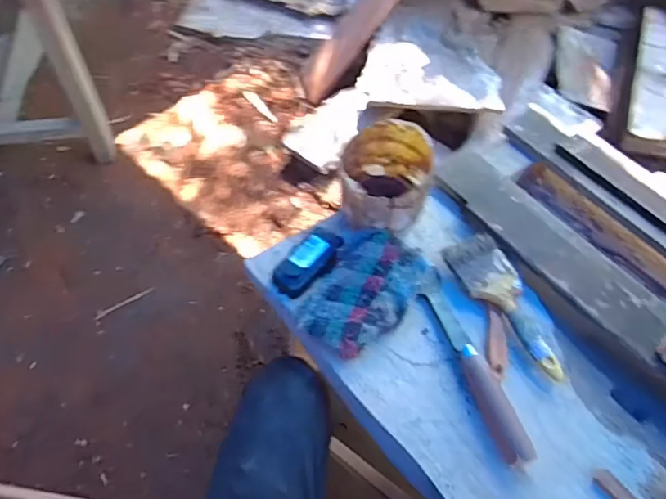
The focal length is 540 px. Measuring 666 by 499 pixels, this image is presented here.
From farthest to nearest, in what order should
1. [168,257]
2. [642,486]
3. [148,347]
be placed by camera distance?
[168,257] → [148,347] → [642,486]

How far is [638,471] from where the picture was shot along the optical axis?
0.589 m

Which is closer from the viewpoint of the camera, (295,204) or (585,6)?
(295,204)

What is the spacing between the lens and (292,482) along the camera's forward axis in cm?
59.6

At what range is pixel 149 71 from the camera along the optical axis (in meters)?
2.007

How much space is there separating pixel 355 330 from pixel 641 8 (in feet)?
6.070

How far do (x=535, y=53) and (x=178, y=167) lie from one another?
1221 mm

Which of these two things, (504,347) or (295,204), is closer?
(504,347)

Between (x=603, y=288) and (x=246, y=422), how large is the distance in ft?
1.538

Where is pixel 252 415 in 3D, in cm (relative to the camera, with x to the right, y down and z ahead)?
(-9.4, 19.4, 63.5)

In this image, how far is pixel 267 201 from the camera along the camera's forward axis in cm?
159.1

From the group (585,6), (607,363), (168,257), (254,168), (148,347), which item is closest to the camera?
(607,363)

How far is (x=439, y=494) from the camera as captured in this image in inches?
22.75

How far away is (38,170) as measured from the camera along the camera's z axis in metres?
1.669

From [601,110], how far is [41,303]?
1.828m

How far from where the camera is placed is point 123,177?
168.3cm

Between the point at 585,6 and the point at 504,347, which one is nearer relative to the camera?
the point at 504,347

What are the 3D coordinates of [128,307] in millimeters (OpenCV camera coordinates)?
(-531, 150, 1412)

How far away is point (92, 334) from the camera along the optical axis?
137.1 centimetres

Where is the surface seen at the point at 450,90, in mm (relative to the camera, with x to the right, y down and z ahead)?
(344, -467, 1591)

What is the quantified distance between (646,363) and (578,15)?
1683 mm

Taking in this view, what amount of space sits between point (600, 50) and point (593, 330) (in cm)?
156.4

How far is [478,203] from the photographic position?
76.1 centimetres
